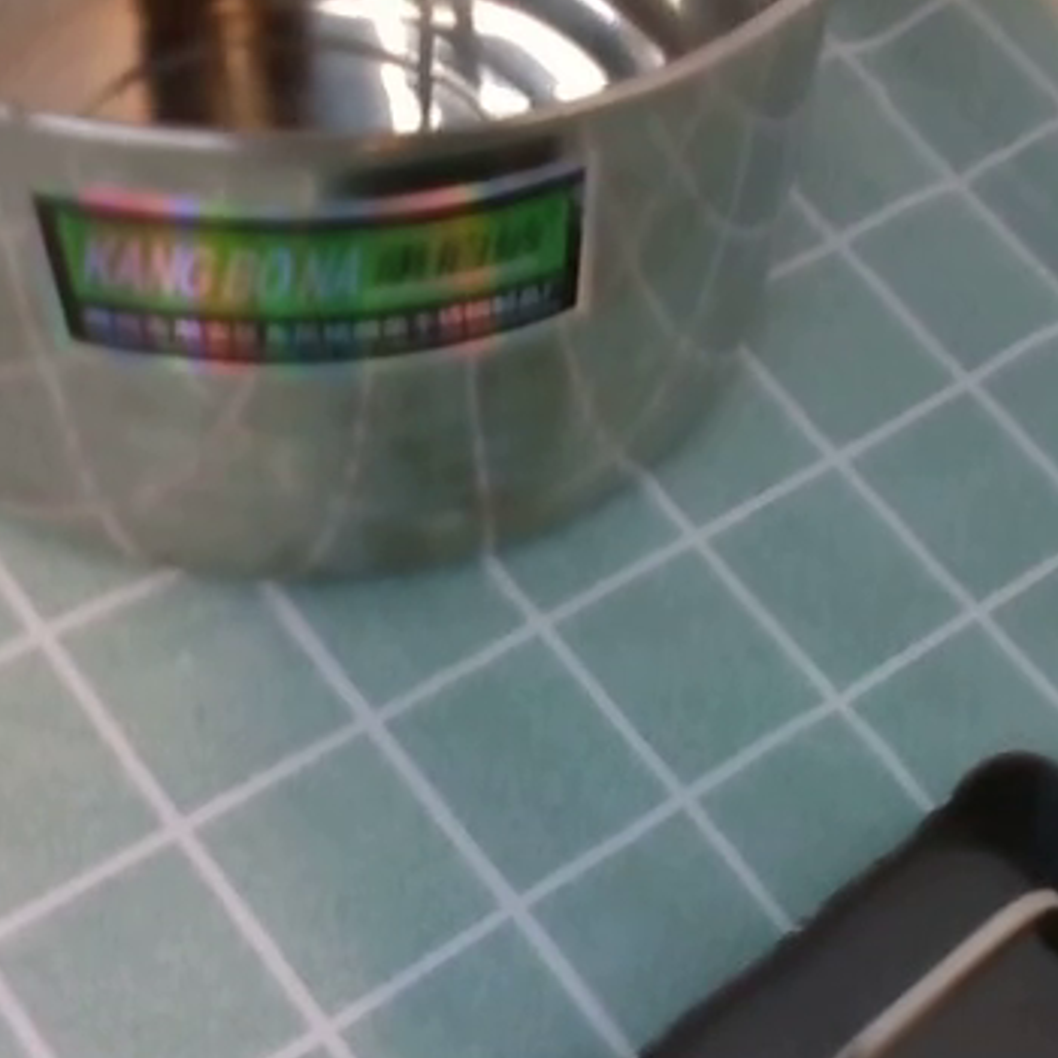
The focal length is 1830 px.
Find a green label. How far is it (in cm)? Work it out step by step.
Location: (451, 267)
Edges: (60, 289), (579, 256)
Apparent size = √((579 − 60)² + (289 − 256)²) = 520 px
Actual size ≈ 7.8 cm
Distance from the camera = focal length × actual size ÷ apparent size = 1830 × 7.8 ÷ 520 = 27.4 cm
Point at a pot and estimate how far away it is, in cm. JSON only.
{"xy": [264, 282], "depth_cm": 27.4}
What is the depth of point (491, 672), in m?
0.355
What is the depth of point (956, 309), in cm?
42.0
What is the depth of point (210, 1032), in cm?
31.3
